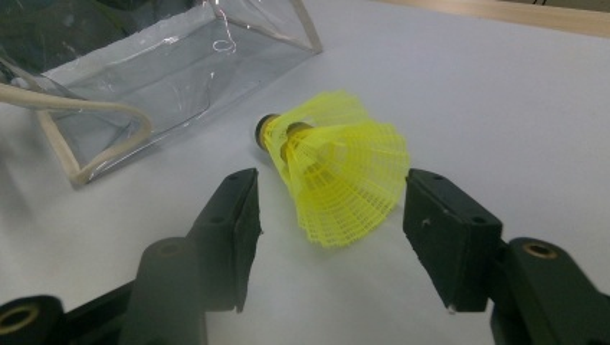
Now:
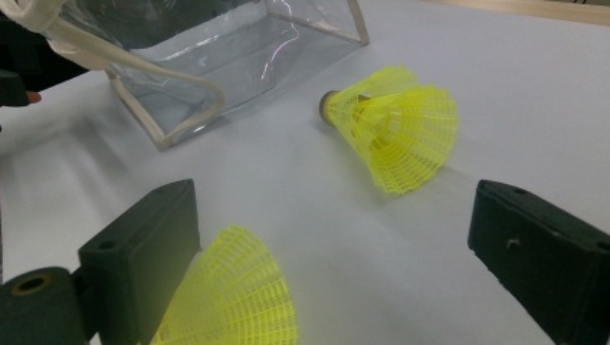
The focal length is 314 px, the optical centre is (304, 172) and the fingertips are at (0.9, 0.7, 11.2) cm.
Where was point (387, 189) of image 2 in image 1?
[328, 241]
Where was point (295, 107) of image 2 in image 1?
[235, 129]
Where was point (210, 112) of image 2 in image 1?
[135, 140]
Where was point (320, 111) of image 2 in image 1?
[256, 139]
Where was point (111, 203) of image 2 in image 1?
[4, 261]
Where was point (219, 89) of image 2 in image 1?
[142, 114]
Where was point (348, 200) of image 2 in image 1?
[285, 254]
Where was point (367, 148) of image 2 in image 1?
[305, 187]
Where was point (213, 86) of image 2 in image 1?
[135, 112]
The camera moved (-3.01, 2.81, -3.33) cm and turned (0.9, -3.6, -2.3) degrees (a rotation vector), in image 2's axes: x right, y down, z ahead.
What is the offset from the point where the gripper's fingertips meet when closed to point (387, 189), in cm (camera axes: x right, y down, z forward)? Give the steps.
In image 1: (328, 241)
Lens distortion: small
With the camera's turn undone = (328, 241) rotated by (-0.9, 3.6, 2.3) degrees = (345, 248)
Parallax in y = 248 - 189 = 59 px
Pixels from centre = 248 - 172 = 76 px
Depth = (focal length * move down - pixels from centre * move ahead) / parallax = (314 * 2.81 - 76 * (-3.33)) / 59 = (882.34 - (-253.08)) / 59 = 1135.42 / 59 = 19.2 cm
Right of the camera = (x - centre x) * depth / focal length = (387 - 304) * 19.2 / 314 = 5.1 cm
Down from the camera = (y - centre y) * depth / focal length = (189 - 172) * 19.2 / 314 = 1.0 cm
Offset = (right, down, depth) - fingertips = (5.1, 1.0, 19.2) - (0.9, 0.7, 11.2) = (4.2, 0.3, 8.0) cm
Is that point where the fingertips would close? no
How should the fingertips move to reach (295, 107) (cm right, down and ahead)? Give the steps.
In image 1: (235, 129)
Lens distortion: small
With the camera's turn undone = (235, 129) rotated by (-0.9, 3.6, 2.3) degrees = (257, 132)
Parallax in x = 257 - 295 = -38 px
Pixels from centre = 257 - 304 = -47 px
Depth = (focal length * move right - pixels from centre * move ahead) / parallax = (314 * (-3.01) - (-47) * (-3.33)) / (-38) = (-945.14 - 156.51) / (-38) = -1101.65 / (-38) = 29.0 cm
Right of the camera = (x - centre x) * depth / focal length = (295 - 304) * 29.0 / 314 = -0.8 cm
Down from the camera = (y - centre y) * depth / focal length = (107 - 172) * 29.0 / 314 = -6.0 cm
Offset = (right, down, depth) - fingertips = (-0.8, -6.0, 29.0) - (0.9, 0.7, 11.2) = (-1.7, -6.7, 17.8) cm
Is that point where the fingertips would close? no
